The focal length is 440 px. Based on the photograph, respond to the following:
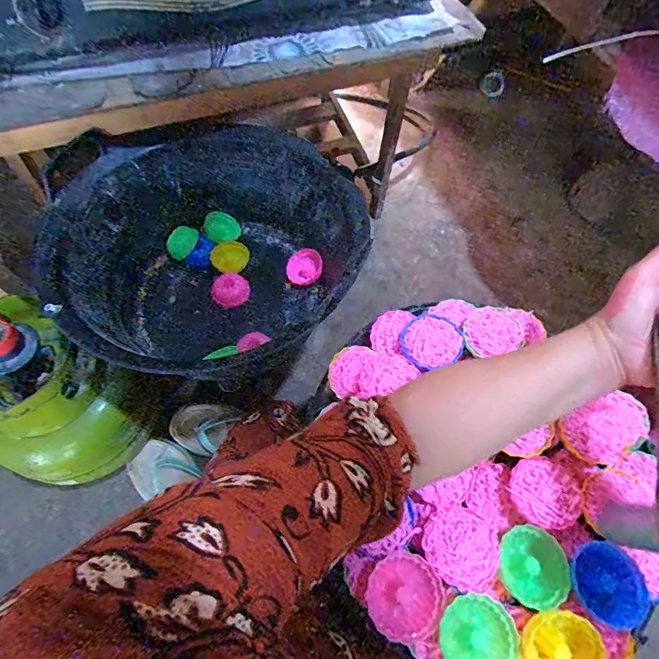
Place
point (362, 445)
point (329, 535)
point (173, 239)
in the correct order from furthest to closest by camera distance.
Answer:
1. point (173, 239)
2. point (362, 445)
3. point (329, 535)

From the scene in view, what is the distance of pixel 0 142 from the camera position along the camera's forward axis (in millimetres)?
553

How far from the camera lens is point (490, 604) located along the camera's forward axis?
35.8cm

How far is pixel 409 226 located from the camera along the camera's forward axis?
1.082 metres

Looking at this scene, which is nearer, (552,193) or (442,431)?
(442,431)

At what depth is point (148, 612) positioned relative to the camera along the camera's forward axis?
0.161m

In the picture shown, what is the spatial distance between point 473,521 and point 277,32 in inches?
27.49

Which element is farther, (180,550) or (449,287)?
(449,287)

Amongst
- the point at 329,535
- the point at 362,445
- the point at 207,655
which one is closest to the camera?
the point at 207,655

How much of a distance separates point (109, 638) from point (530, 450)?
0.363 metres

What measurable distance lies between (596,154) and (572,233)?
0.671ft

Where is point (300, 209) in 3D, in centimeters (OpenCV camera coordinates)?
(-4.8, -20.3, 74.9)

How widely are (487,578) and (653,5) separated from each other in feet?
2.883

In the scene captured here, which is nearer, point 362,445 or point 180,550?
point 180,550

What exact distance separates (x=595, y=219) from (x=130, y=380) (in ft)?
3.587

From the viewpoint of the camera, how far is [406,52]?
2.191 ft

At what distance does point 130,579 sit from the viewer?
0.172m

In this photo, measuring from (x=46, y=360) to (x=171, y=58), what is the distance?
457mm

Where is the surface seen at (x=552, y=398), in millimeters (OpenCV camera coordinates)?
(165, 51, 325)

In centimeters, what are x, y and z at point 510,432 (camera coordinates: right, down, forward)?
(13.5, 7.7, 33.0)

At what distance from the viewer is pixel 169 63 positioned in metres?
0.625

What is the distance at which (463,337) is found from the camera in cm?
45.2

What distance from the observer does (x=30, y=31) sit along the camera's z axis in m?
0.536
